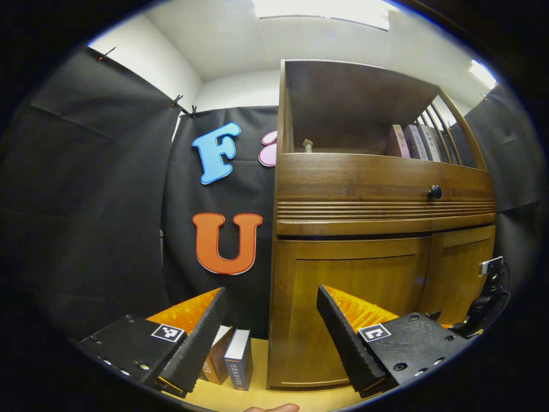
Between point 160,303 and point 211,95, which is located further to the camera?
point 211,95

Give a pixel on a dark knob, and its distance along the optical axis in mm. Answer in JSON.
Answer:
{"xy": [434, 192], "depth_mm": 212}

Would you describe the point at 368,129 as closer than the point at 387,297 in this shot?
No

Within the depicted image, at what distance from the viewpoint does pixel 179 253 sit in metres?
0.658

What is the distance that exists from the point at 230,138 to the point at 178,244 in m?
0.567

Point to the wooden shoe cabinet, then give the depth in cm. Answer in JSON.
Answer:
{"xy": [381, 189], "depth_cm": 24.3}

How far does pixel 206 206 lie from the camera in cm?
71.0

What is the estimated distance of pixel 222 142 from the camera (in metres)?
0.758

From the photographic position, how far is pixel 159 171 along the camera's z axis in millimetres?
615

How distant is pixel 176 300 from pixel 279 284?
2.310 feet

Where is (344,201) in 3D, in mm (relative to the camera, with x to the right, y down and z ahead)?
(100, -8, 247)

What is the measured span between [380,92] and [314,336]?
2.546 ft

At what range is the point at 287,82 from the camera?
17.94 inches

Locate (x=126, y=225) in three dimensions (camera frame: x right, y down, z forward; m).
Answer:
(-0.508, 0.074, 0.470)

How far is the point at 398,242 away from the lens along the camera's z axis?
225 mm

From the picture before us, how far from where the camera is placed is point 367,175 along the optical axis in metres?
0.250

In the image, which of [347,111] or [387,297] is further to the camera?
[347,111]

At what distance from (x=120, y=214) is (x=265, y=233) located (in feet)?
1.800

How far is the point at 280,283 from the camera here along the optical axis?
0.237 m

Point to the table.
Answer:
(268, 395)
